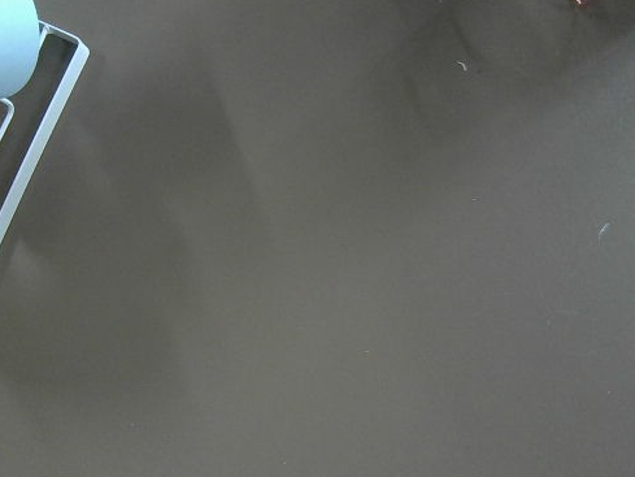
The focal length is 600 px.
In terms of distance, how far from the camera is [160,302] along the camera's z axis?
1.266ft

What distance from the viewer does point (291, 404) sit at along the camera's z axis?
376mm

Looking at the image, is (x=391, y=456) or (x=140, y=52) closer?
(x=391, y=456)

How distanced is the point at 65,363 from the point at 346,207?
0.207 meters

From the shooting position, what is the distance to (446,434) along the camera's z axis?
371mm

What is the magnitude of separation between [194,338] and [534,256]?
0.221 meters

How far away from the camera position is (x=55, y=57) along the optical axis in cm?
40.5

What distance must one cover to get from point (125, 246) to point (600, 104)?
0.318 m

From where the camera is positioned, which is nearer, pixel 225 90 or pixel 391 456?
pixel 391 456

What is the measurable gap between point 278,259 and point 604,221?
0.207 metres

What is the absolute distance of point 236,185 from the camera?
0.393 meters

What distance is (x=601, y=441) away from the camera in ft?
1.206

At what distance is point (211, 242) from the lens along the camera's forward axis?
15.33 inches

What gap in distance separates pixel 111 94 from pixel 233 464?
25.3 cm

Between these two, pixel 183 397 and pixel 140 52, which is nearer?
pixel 183 397

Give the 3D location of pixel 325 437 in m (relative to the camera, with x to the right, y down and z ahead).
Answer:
(0.005, 0.124, 0.372)

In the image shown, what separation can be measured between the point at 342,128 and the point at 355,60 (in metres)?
0.045

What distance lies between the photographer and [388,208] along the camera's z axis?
389 mm

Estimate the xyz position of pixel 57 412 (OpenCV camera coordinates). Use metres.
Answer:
(-0.166, 0.111, 0.379)

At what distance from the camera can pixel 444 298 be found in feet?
1.249

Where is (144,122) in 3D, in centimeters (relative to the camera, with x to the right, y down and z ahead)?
(-11.4, -7.6, 40.0)
